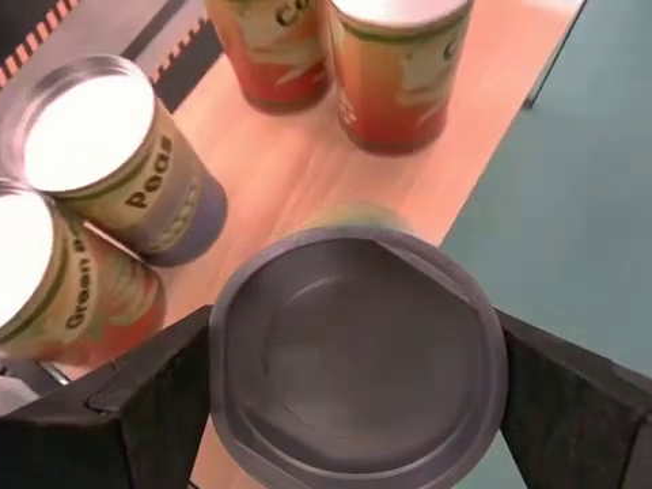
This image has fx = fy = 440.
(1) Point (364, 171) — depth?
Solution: The depth of point (364, 171) is 26.4 centimetres.
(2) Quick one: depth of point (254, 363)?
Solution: Along the camera's viewing axis, point (254, 363) is 9.4 centimetres out.
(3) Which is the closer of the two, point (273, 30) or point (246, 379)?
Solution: Weighing point (273, 30) against point (246, 379) for camera distance, the nearer is point (246, 379).
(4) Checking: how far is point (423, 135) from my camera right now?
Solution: The camera's distance to point (423, 135) comes out to 25.1 centimetres.
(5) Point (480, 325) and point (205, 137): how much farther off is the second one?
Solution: From the viewpoint, point (205, 137) is farther than point (480, 325) by approximately 19.7 centimetres.
